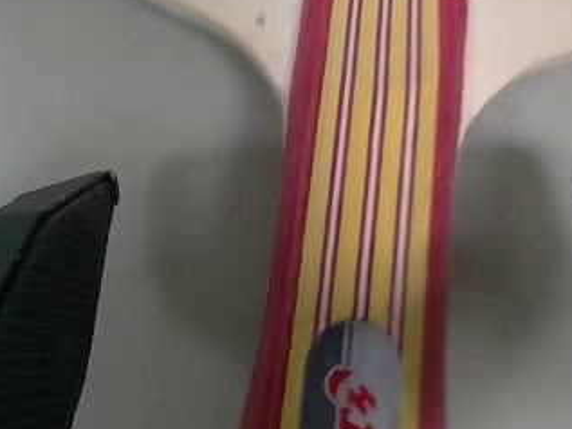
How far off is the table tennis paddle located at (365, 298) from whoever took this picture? Roughly 9.4 cm.
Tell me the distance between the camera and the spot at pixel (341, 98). Roughly 10.3 cm.
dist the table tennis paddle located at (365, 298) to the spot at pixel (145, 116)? Roughly 5.7 cm.
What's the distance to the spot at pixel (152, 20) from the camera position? Roughly 13.3 cm.
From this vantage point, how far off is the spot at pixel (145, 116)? Roughly 12.8 cm.
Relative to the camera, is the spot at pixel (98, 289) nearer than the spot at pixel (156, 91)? Yes.
